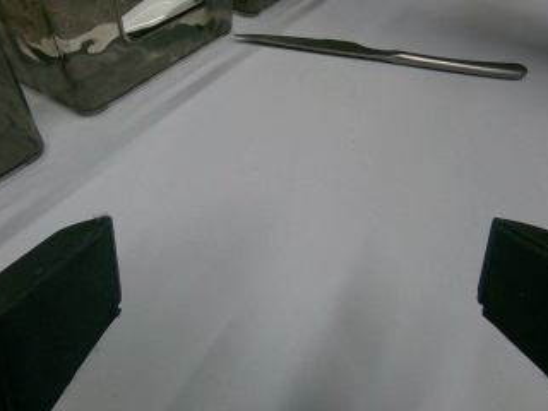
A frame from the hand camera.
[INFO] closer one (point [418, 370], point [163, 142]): point [418, 370]
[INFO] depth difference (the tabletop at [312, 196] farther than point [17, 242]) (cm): 3.6
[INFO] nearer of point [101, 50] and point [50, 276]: point [50, 276]
